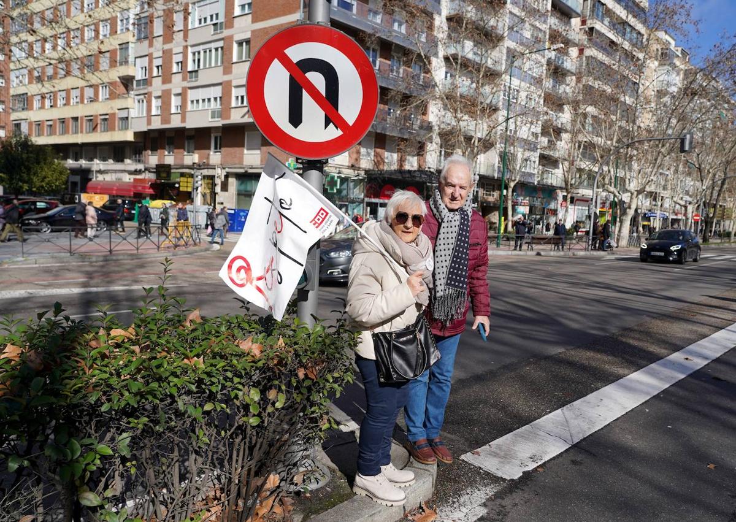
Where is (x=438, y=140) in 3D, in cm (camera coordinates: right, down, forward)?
(464, -793, 3516)

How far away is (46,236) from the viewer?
17562 mm

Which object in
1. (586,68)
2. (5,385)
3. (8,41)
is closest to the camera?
(5,385)

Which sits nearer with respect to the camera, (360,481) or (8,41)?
(360,481)

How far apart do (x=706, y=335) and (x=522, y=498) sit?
19.9 ft

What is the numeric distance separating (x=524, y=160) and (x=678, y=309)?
2739 cm

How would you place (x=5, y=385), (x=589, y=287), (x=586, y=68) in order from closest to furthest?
(x=5, y=385), (x=589, y=287), (x=586, y=68)

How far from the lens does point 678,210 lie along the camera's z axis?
74.4 metres

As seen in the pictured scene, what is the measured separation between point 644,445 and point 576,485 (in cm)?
98

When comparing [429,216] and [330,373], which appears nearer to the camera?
[330,373]

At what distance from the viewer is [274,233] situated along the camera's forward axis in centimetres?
245

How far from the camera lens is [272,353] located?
82.4 inches

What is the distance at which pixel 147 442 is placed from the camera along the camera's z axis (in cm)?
184

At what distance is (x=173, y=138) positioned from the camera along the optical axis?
127 ft

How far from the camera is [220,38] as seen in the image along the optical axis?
3394cm

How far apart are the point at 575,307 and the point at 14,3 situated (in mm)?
14467

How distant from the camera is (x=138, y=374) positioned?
1786 millimetres

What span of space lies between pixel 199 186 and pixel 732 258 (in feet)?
97.3

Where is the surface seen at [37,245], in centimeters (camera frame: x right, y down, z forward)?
(-1025, -49, 1650)

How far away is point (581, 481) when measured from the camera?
3420 mm

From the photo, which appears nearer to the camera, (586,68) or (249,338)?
(249,338)

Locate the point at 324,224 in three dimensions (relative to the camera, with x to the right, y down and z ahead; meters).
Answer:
(-0.21, -0.17, 2.49)

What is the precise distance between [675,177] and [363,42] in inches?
1442
